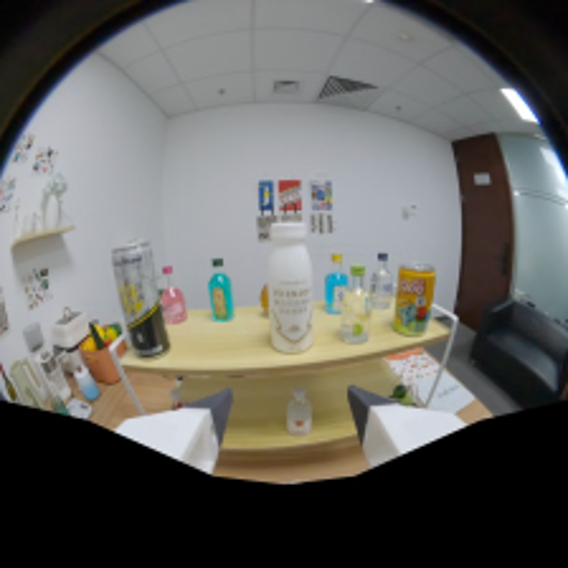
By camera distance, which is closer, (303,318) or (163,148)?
(303,318)

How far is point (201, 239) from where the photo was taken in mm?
1964

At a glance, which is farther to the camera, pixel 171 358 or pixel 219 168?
pixel 219 168

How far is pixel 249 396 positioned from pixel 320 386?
14.7 cm

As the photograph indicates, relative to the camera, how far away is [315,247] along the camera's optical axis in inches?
81.91

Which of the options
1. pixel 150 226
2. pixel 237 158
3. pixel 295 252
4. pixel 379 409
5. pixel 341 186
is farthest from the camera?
pixel 341 186

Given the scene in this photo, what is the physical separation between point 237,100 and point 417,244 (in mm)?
2483

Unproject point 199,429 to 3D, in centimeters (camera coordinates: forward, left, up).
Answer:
(7.3, 3.5, -6.0)

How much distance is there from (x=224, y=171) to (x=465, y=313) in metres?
3.412

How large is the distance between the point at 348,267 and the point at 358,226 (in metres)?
0.423

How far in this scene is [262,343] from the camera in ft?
0.922

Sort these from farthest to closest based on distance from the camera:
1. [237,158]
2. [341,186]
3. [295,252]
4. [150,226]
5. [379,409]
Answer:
[341,186], [237,158], [150,226], [295,252], [379,409]

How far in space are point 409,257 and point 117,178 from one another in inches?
111.24

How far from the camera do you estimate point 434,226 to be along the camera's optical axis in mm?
2139

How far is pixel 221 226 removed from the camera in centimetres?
195.4

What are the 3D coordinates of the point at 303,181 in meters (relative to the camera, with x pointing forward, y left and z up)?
(1.911, -0.177, 0.977)

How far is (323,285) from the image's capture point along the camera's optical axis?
2.185m

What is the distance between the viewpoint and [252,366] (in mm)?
233

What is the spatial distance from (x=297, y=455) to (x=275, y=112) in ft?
8.141

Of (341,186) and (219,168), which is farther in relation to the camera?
(341,186)

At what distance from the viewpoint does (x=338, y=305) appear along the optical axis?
1.176 feet

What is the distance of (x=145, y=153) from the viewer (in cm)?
134.8

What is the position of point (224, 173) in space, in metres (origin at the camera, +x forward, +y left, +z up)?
(1.827, 0.556, 1.044)
